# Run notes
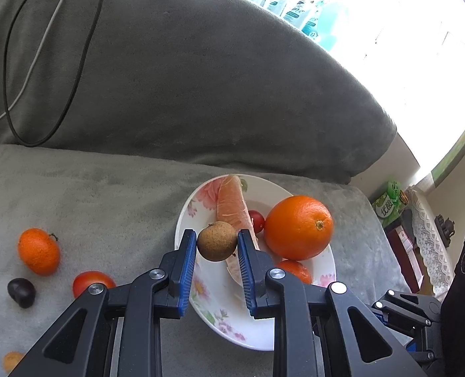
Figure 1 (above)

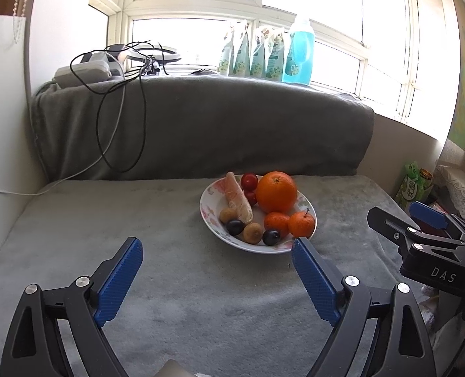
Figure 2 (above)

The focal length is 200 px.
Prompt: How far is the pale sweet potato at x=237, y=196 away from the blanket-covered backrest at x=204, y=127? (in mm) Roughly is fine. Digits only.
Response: 151

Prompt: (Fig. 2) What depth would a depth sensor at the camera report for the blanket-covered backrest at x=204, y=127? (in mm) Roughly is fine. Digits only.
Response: 370

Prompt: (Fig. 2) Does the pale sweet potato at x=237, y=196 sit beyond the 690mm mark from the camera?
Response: no

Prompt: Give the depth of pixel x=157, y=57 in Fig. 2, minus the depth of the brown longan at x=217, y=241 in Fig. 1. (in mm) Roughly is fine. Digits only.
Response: 497

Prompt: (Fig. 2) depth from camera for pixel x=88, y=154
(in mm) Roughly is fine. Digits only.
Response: 335

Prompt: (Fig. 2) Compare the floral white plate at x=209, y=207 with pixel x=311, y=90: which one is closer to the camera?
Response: floral white plate at x=209, y=207

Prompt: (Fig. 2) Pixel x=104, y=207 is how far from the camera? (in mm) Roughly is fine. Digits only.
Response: 293

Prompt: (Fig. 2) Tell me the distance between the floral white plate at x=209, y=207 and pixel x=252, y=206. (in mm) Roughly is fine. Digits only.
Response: 81

